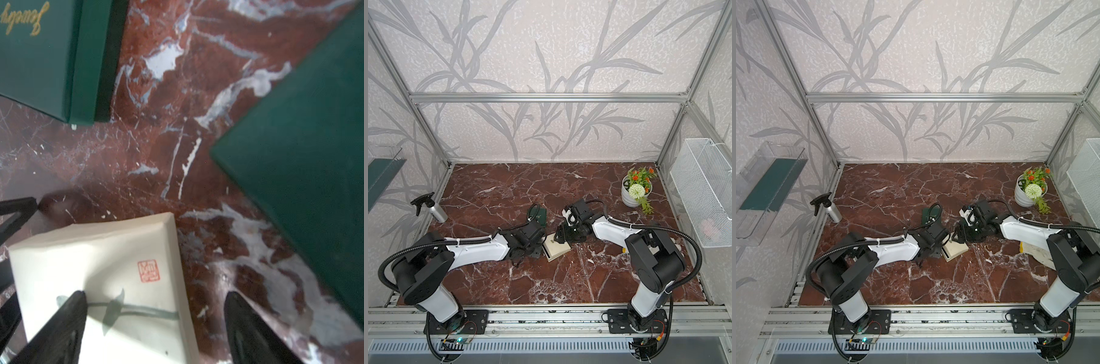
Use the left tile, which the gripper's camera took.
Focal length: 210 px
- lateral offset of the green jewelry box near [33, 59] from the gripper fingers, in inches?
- left 2.6 inches
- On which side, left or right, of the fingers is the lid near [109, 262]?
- left
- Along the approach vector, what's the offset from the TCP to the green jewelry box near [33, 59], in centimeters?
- 6.2 centimeters
